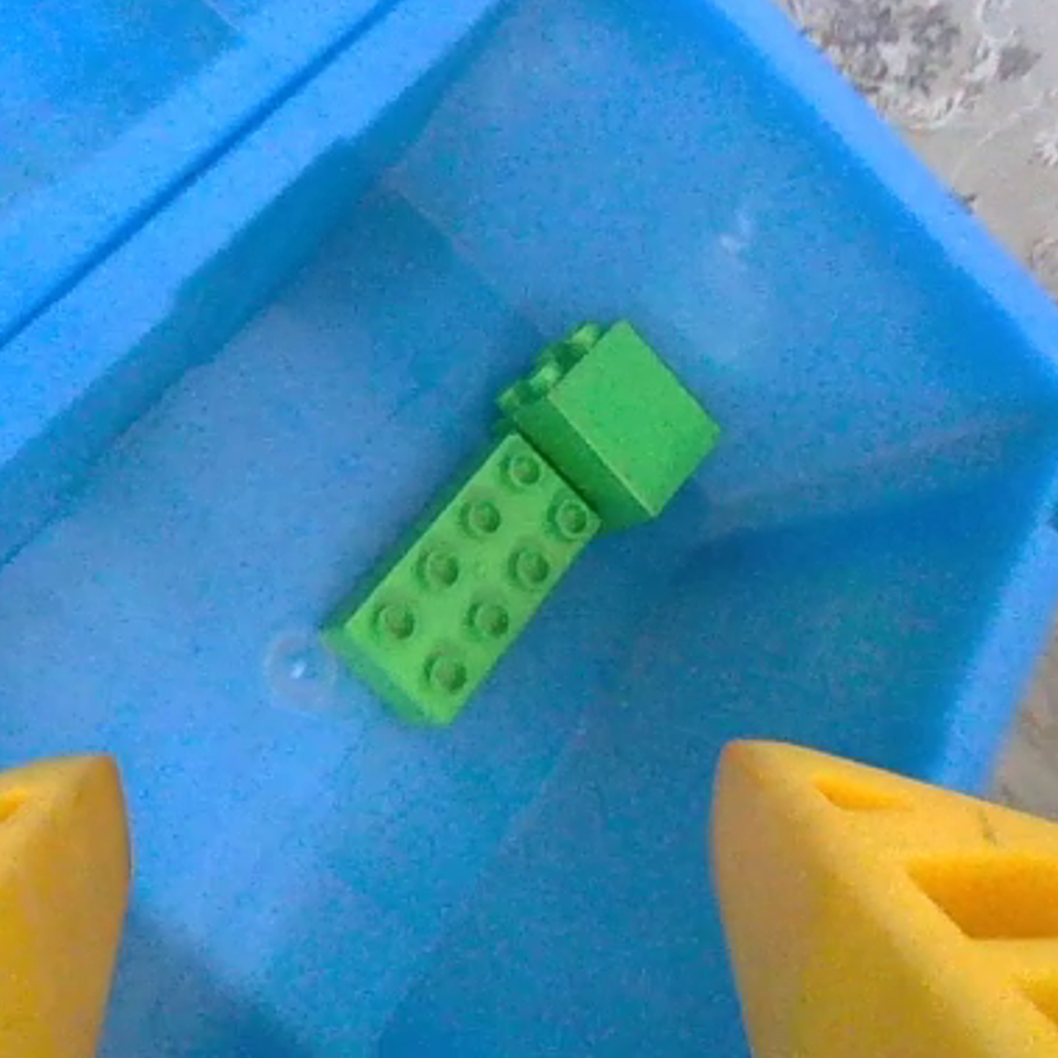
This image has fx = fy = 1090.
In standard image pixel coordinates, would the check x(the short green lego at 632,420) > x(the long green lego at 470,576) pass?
yes
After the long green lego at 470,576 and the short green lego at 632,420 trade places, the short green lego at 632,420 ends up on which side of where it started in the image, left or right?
left
